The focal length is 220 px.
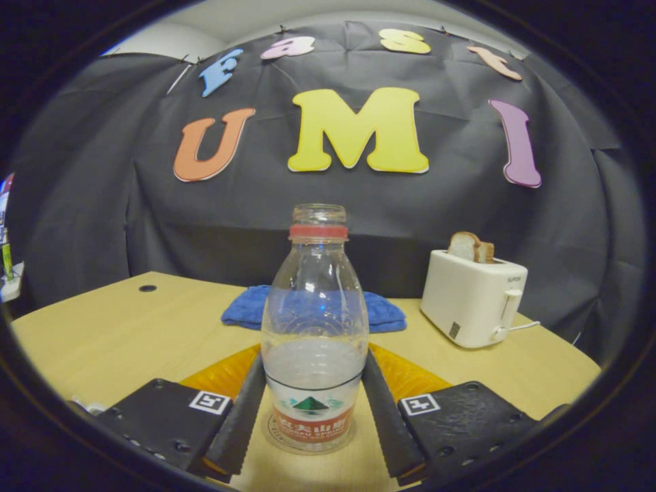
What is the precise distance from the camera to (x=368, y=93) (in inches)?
19.09

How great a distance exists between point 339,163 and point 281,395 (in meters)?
0.551

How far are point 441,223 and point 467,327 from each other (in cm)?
28.8

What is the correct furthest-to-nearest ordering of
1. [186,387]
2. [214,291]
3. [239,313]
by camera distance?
[214,291]
[239,313]
[186,387]

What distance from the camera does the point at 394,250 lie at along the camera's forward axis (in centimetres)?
51.8

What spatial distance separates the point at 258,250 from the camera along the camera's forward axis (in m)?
0.597

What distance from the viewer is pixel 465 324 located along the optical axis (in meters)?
0.294

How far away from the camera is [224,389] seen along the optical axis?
7.1 centimetres

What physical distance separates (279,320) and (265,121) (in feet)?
2.328

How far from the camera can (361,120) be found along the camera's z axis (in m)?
0.499

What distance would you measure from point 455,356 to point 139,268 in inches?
46.49

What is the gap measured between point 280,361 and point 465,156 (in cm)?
59.3

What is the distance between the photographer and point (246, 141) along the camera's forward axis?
0.594 m

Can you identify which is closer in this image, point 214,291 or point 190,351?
point 190,351

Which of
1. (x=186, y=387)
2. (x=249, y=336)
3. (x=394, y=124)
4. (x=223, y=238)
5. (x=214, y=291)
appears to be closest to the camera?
(x=186, y=387)

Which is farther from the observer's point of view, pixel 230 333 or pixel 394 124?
pixel 394 124

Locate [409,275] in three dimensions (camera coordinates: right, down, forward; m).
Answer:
(0.210, 0.085, 0.532)

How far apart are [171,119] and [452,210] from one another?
4.026ft

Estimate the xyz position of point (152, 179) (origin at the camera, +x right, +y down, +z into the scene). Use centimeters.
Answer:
(-75.3, -33.7, 67.9)

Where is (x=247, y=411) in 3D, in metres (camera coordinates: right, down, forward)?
(-0.034, 0.080, 0.063)

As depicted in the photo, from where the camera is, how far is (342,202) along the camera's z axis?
532mm

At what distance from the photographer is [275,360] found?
9.3 cm
